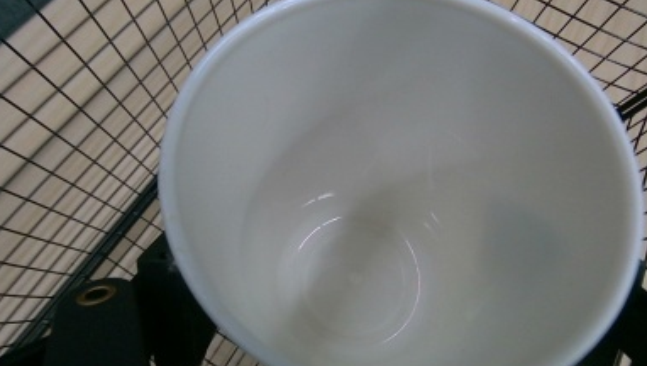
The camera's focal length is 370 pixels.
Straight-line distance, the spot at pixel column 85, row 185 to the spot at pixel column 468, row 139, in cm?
21.3 centimetres
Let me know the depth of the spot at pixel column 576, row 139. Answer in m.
0.062 metres
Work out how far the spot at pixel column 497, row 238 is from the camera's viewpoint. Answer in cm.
8.1 centimetres
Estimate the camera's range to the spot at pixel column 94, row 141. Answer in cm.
22.2 centimetres
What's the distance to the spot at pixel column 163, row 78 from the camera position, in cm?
24.0 centimetres
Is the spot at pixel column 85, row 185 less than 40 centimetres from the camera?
yes
